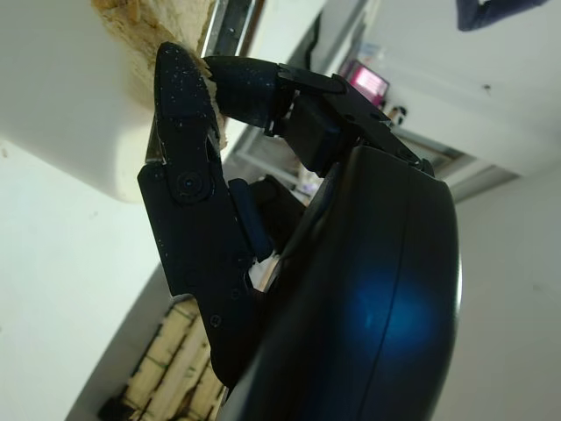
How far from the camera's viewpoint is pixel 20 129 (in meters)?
0.16

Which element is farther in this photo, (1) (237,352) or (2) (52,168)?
(2) (52,168)

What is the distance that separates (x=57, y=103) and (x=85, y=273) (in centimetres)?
34.2

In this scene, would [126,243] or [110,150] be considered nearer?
[110,150]

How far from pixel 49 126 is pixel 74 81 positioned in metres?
0.03

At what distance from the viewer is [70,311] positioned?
40.5cm

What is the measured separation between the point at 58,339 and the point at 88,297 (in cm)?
7.2

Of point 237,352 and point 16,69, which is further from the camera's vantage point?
point 16,69

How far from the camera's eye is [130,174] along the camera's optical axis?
0.15m

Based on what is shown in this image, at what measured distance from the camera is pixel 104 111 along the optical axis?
136 millimetres

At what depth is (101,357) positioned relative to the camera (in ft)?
1.81

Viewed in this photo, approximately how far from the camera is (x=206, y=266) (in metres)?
0.07

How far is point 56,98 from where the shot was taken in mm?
142

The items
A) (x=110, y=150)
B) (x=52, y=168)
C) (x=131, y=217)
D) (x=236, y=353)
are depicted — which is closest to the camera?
(x=236, y=353)

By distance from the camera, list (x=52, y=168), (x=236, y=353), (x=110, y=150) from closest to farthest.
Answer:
(x=236, y=353) → (x=110, y=150) → (x=52, y=168)

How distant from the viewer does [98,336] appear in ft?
1.66

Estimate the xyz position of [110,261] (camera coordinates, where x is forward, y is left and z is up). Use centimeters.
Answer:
(44.0, 27.2, -9.1)

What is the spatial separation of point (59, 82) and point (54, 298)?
1.157 feet

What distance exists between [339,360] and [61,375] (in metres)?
0.62

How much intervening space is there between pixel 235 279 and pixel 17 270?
1.174 ft

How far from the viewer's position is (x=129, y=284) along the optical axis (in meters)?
0.53

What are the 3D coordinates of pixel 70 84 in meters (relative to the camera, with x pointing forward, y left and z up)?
(0.138, 0.107, 0.065)

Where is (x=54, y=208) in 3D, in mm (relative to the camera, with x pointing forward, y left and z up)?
(302, 252, -1)
